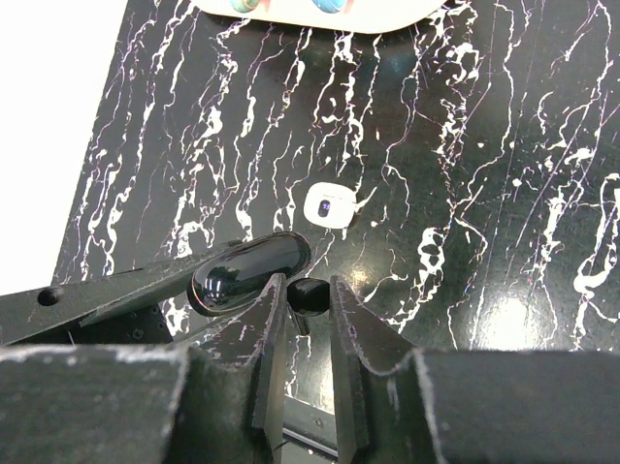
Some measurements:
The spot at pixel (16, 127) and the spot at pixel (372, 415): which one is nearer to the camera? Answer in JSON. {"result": "spot at pixel (372, 415)"}
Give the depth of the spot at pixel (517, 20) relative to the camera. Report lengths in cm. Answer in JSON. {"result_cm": 36.1}
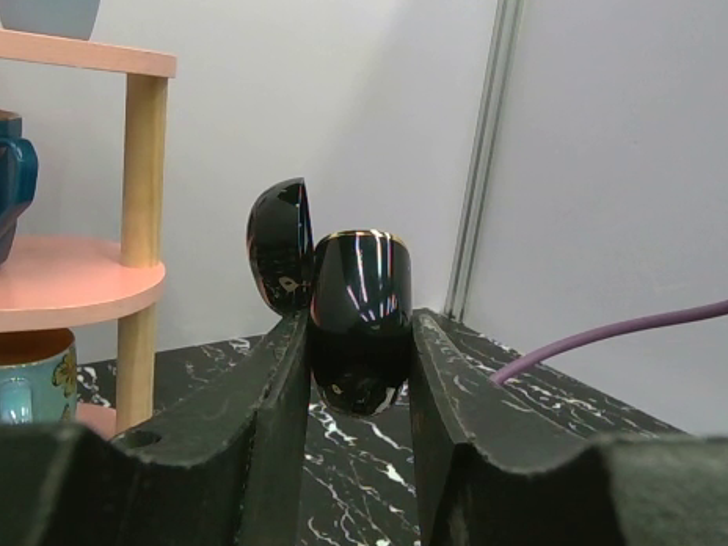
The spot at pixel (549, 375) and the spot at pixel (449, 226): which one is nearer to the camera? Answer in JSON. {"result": "spot at pixel (549, 375)"}
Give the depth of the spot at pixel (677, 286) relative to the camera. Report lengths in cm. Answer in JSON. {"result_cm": 81.2}
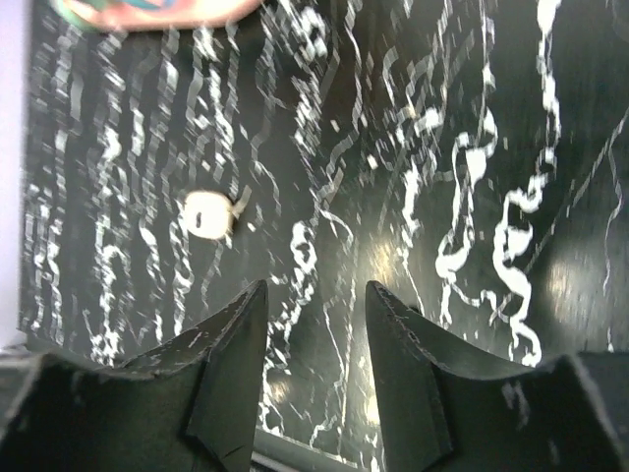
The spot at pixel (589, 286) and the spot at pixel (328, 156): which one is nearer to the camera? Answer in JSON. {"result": "spot at pixel (589, 286)"}
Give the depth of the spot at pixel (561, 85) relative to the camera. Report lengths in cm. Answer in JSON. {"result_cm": 24.9}
